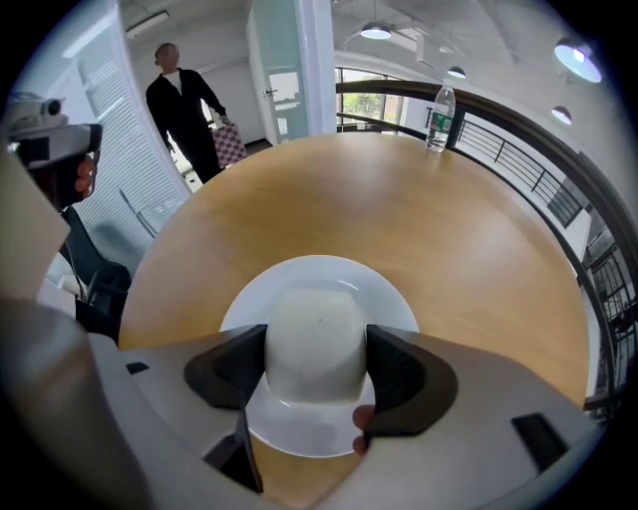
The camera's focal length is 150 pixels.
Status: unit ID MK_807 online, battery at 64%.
Query: In the actual world, the spot at <317, 324> is how far from the white plate at <390, 298>?
Result: About 7.3 cm
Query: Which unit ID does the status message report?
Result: The status message reports unit ID MK_807.
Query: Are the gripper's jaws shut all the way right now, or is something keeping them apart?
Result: They aren't fully shut, as a white object sits between the two jaws.
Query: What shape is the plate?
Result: Round
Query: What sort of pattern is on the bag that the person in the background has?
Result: It has a checkered pattern.
